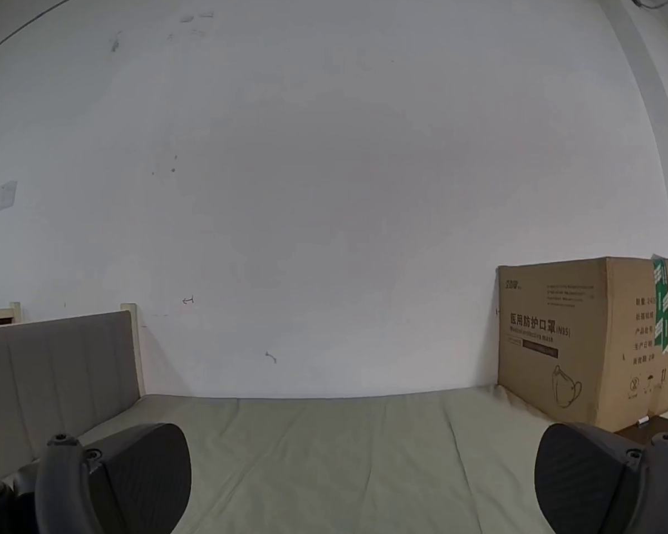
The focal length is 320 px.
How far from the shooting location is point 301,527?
439 mm

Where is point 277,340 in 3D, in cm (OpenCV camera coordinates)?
(-21.9, 28.1, 118.4)

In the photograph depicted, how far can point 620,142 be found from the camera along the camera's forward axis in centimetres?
121.6

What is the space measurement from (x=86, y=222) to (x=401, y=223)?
143.7 centimetres

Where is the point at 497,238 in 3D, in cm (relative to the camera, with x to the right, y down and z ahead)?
(67.9, -12.3, 120.3)

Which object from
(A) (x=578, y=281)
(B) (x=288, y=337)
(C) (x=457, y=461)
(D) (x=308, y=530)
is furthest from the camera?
(B) (x=288, y=337)

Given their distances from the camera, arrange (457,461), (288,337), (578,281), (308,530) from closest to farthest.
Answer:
(308,530)
(457,461)
(578,281)
(288,337)

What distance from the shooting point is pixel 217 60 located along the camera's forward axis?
4.094 ft

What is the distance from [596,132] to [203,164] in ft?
6.486

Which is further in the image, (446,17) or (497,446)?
(446,17)

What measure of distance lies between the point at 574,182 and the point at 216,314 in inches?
68.19

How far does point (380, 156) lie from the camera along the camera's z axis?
4.014ft

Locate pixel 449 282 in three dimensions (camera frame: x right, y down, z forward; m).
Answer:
(0.457, 0.061, 1.198)

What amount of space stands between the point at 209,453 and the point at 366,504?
0.443 m

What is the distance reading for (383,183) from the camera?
121.8 centimetres

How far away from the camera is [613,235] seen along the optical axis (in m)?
1.195

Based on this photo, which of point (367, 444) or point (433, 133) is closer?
point (367, 444)

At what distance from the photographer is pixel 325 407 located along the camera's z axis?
1.051 meters

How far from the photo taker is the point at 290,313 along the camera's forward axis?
119.0 centimetres

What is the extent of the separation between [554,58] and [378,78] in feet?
3.586

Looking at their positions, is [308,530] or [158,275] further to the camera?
[158,275]

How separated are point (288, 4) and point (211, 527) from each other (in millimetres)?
2015

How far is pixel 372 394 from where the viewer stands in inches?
46.10
